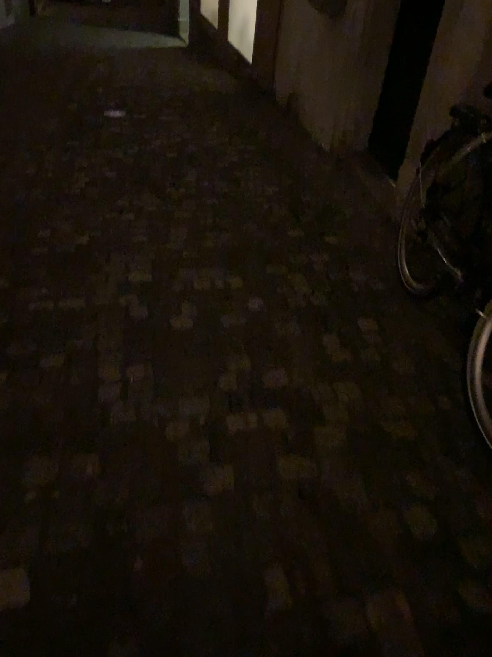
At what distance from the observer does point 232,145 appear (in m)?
4.29

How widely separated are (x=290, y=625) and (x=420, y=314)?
144cm

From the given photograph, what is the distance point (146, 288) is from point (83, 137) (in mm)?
2554

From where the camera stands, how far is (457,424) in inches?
67.8

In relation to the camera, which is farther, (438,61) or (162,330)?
(438,61)

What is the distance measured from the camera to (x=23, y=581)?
1.22 meters

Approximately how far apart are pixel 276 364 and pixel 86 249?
1.22m

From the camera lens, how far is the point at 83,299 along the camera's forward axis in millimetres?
2233

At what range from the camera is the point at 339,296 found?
233 cm

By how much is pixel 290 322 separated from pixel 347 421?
567 millimetres

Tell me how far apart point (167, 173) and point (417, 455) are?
2.64 m

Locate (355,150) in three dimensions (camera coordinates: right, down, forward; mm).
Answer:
(792, -1290, 3980)

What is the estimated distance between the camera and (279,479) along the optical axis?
4.93 feet

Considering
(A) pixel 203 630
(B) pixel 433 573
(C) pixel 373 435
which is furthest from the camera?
(C) pixel 373 435

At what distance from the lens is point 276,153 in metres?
4.19

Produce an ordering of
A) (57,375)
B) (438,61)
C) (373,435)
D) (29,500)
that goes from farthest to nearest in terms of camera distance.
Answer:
(438,61), (57,375), (373,435), (29,500)

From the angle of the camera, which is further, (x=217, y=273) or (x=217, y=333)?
(x=217, y=273)

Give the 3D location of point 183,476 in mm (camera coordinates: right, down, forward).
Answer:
(-171, 403, 1500)

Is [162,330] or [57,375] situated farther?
[162,330]

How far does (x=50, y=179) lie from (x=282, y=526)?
2.87 m

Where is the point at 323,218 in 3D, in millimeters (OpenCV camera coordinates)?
(443, -626, 3126)

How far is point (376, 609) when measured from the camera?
1.20m

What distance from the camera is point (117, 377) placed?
1.81m
